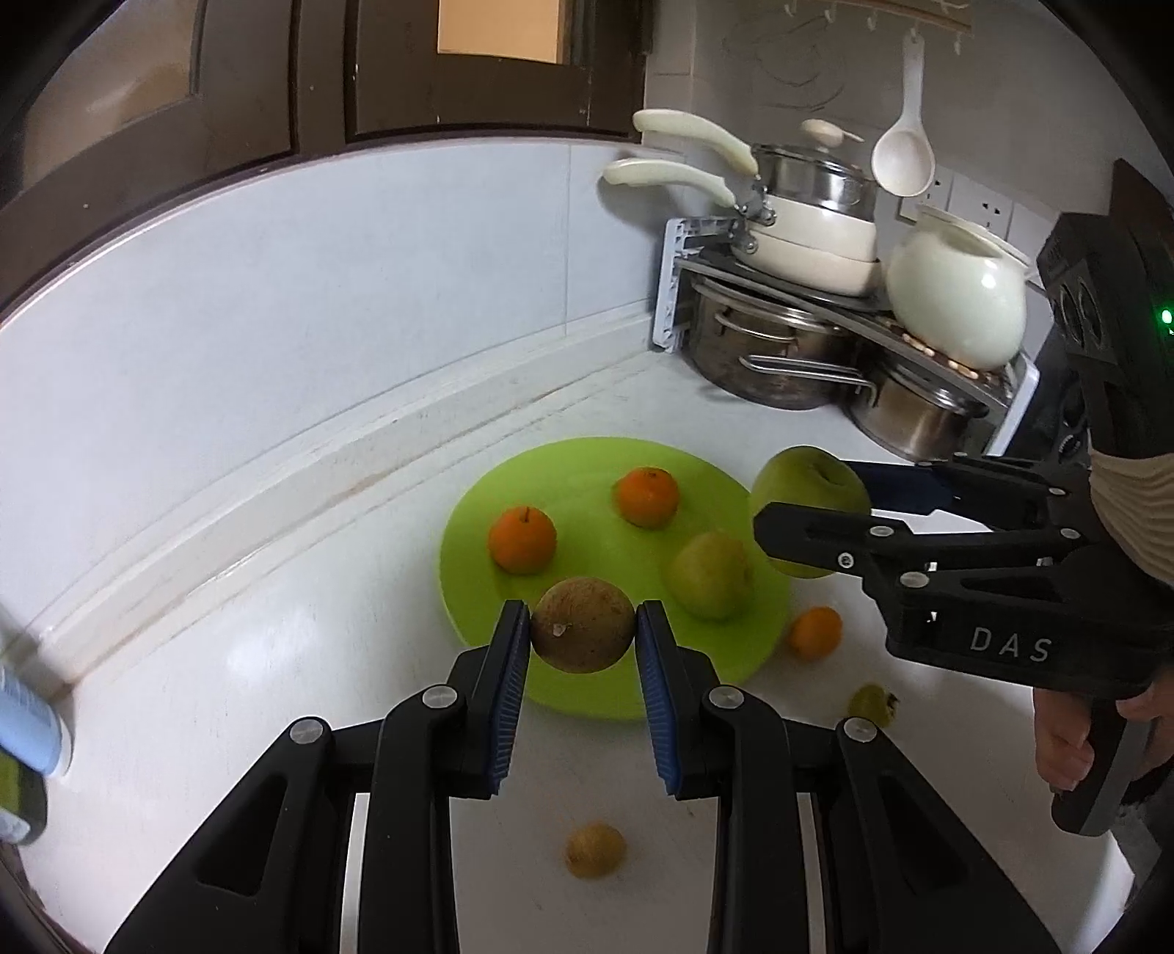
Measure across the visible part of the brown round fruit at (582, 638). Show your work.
Real span ≈ 2.6 cm
Edges: (582, 577), (582, 674)
Span in the image = 674 - 577 = 97 px
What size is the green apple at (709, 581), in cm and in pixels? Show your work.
Real span ≈ 4.8 cm
Edges: (693, 615), (732, 536)
Span in the image = √((732 - 693)² + (615 - 536)²) = 88 px
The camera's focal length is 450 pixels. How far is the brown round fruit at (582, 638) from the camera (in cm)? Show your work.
Distance from the camera = focal length · real span / span in the image = 450 · 2.6 / 97 = 12.1 cm
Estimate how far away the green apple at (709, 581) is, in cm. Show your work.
Distance from the camera = focal length · real span / span in the image = 450 · 4.8 / 88 = 24.5 cm
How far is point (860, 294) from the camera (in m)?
0.360
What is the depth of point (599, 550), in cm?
29.2
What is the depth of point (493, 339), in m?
0.377
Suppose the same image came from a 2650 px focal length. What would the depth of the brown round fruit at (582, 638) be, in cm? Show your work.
Distance from the camera = focal length · real span / span in the image = 2650 · 2.6 / 97 = 71.0 cm
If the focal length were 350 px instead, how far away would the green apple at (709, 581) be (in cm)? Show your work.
Distance from the camera = focal length · real span / span in the image = 350 · 4.8 / 88 = 19.1 cm
